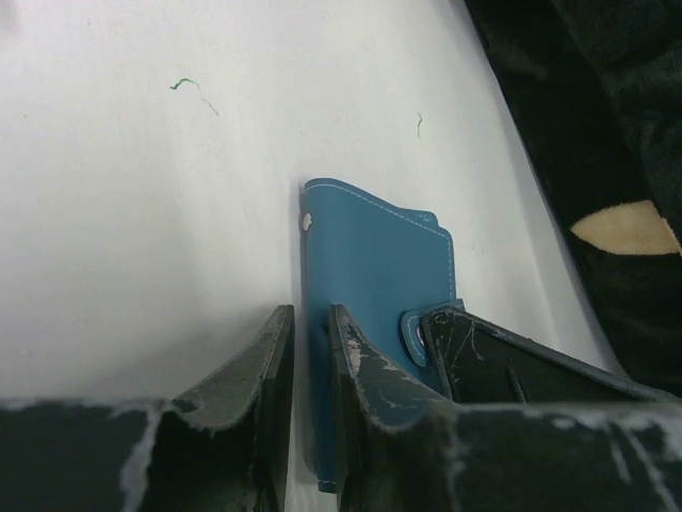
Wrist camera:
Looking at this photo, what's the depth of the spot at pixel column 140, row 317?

About 122 millimetres.

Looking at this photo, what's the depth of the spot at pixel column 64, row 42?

About 129 millimetres.

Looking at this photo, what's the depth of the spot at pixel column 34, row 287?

About 107 millimetres.

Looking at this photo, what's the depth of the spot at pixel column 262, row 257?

About 155 millimetres.

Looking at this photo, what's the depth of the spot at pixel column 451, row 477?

About 32 millimetres.

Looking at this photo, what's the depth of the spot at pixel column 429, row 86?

About 269 millimetres.

